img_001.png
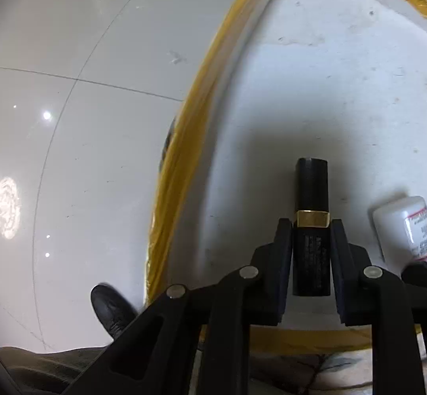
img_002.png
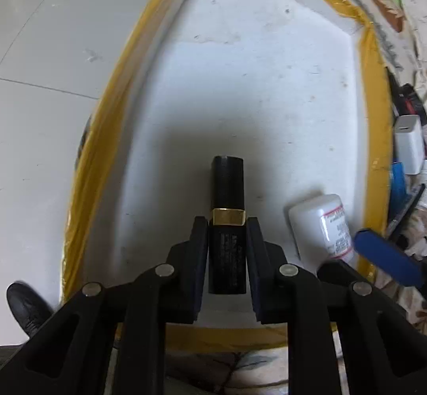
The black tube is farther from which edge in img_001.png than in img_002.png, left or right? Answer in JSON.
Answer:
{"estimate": "left"}
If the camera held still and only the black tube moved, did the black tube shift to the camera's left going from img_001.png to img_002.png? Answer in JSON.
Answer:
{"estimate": "yes"}
